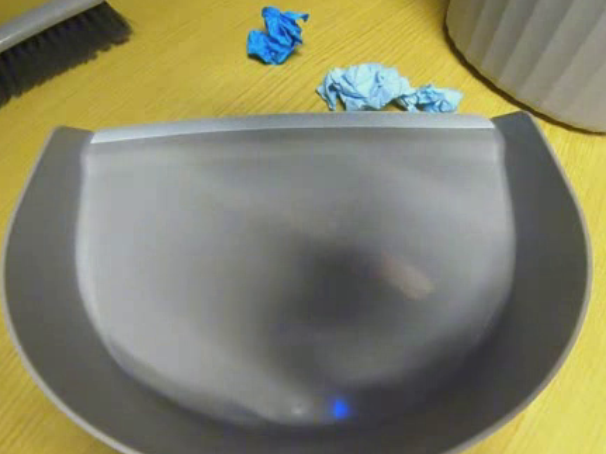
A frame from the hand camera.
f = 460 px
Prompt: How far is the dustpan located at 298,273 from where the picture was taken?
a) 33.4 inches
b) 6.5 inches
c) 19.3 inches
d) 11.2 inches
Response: b

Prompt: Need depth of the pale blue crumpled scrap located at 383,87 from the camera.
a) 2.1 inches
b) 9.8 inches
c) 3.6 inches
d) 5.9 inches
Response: b

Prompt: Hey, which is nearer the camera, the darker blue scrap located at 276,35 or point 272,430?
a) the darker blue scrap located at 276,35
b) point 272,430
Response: b

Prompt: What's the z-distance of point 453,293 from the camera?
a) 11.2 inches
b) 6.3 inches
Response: b

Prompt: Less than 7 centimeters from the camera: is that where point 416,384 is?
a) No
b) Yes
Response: a

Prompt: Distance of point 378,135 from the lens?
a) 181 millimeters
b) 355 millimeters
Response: a

